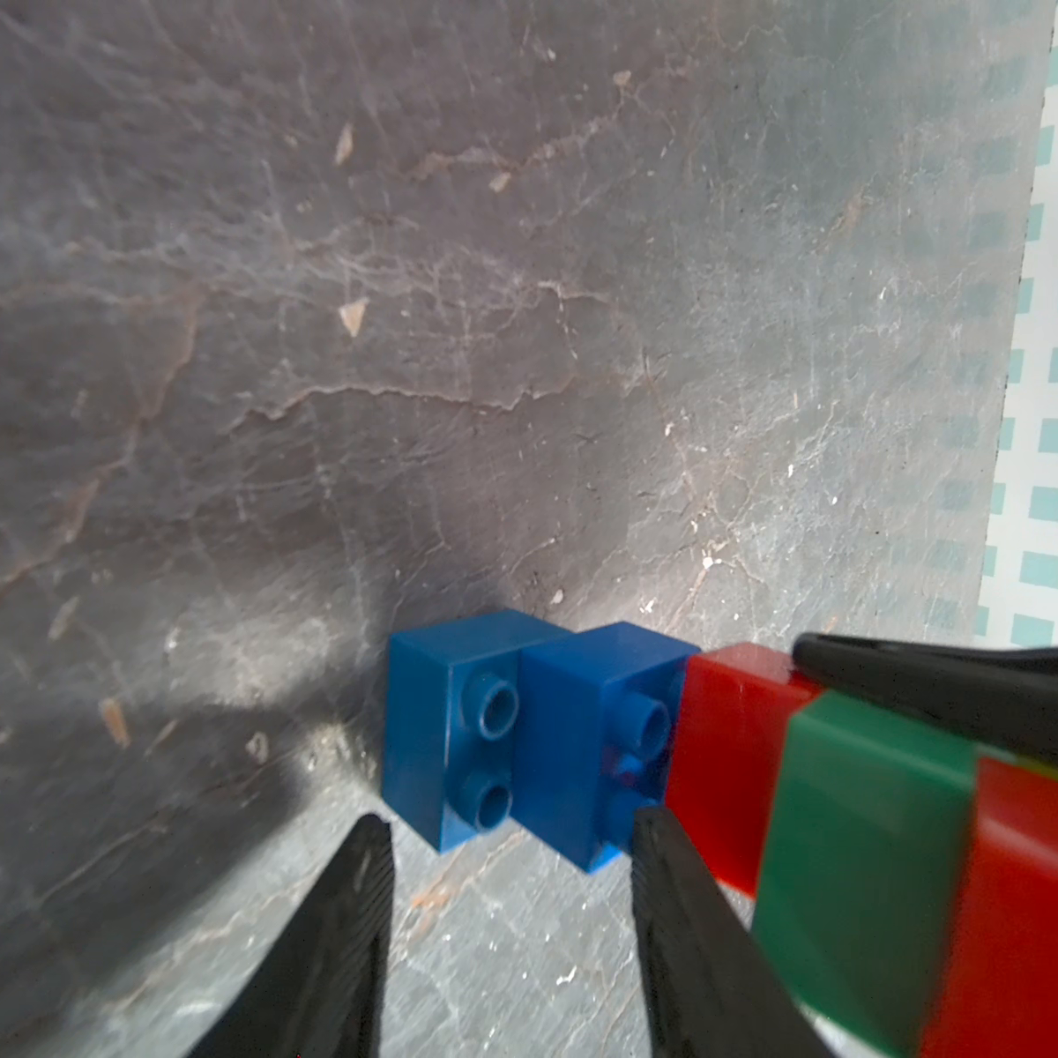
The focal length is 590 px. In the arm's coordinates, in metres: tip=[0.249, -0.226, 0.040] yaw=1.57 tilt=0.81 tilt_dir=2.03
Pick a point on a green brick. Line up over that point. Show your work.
Green brick: at (860, 823)
Where the gripper would land: (462, 816)
Offset right in the image: about 0.020 m
Offset up in the image: about 0.016 m
Image right, in the arm's axes = (cos(yaw), sin(yaw)) = (cos(1.57), sin(1.57)) = (0.001, 1.000)
Image up, in the arm's axes = (-sin(yaw), cos(yaw)) = (-1.000, 0.001)
Move = offset right * image right + offset up * image up = 0.020 * (0.001, 1.000) + 0.016 * (-1.000, 0.001) = (-0.016, 0.020) m
Target = tip + move = (0.249, -0.226) + (-0.016, 0.020) = (0.233, -0.206) m
Distance to move = sqrt((-0.016)^2 + 0.020^2) = 0.026 m
Lined up before moving (within 0.02 m)? 0.026 >= 0.02, so no
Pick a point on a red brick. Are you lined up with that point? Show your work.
Red brick: at (732, 760)
Where the gripper would land: (462, 816)
Offset right in the image: about 0.027 m
Offset up in the image: about 0.013 m
Image right, in the arm's axes = (cos(yaw), sin(yaw)) = (cos(1.57), sin(1.57)) = (0.001, 1.000)
Image up, in the arm's axes = (-sin(yaw), cos(yaw)) = (-1.000, 0.001)
Move = offset right * image right + offset up * image up = 0.027 * (0.001, 1.000) + 0.013 * (-1.000, 0.001) = (-0.013, 0.027) m
Target = tip + move = (0.249, -0.226) + (-0.013, 0.027) = (0.236, -0.199) m
Distance to move = sqrt((-0.013)^2 + 0.027^2) = 0.030 m
Lined up (within 0.02 m)? 0.030 >= 0.02, so no
